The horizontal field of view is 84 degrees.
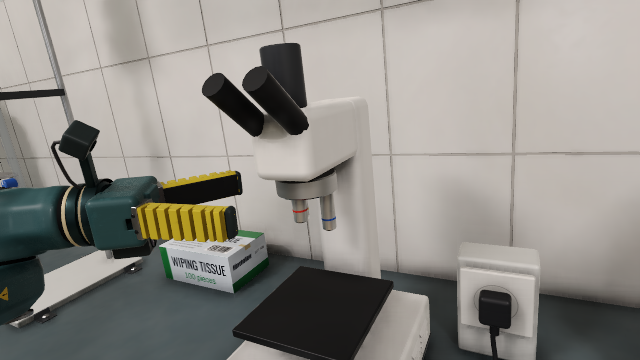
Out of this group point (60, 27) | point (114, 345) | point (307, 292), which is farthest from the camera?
point (60, 27)

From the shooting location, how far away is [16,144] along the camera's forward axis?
1327 millimetres

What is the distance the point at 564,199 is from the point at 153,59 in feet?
2.99

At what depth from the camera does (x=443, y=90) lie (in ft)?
1.94

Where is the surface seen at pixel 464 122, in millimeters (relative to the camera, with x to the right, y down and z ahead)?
(238, -95, 591)

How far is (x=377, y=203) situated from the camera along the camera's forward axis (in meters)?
0.71

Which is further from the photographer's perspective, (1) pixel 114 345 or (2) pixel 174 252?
(2) pixel 174 252

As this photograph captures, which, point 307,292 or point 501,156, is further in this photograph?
point 501,156

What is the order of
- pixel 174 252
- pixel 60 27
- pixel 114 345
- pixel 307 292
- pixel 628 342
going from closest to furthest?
pixel 307 292 → pixel 628 342 → pixel 114 345 → pixel 174 252 → pixel 60 27

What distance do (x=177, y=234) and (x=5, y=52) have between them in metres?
1.34

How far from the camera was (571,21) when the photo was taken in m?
0.49

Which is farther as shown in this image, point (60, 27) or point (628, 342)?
point (60, 27)

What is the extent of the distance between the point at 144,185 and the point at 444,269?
0.55 meters

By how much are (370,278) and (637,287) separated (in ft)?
1.39

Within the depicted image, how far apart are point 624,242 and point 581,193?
3.68 inches

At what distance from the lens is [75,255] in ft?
3.26

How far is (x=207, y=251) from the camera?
728 mm

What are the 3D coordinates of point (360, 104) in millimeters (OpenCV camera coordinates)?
(50, -93, 440)

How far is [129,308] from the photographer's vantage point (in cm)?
70.3

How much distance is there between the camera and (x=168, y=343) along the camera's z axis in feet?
1.93

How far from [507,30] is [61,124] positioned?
1268mm

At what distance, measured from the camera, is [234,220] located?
1.066 ft

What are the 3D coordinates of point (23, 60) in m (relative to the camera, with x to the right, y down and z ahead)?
(-0.950, -0.383, 1.149)
